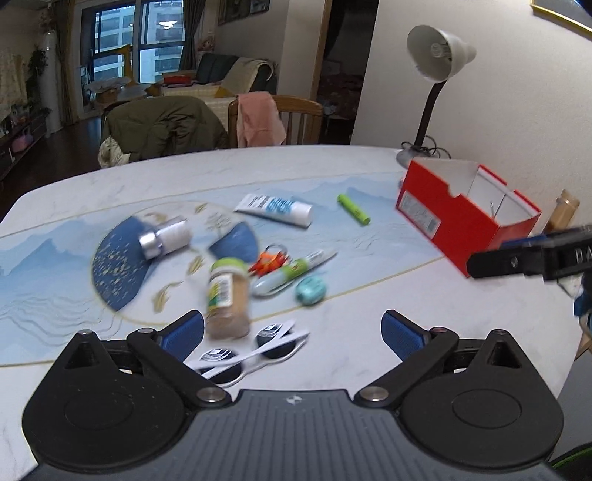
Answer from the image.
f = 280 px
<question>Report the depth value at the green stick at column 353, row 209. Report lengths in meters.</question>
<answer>About 0.481 m</answer>
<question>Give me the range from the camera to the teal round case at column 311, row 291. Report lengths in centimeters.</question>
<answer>About 31.8 cm</answer>
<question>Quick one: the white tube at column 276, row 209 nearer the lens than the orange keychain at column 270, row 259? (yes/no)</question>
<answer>No</answer>
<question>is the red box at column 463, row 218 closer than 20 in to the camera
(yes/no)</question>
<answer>Yes</answer>
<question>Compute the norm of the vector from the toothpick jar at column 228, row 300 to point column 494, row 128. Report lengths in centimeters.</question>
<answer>About 93.7 cm</answer>
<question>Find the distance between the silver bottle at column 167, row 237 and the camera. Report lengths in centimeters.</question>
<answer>About 33.7 cm</answer>
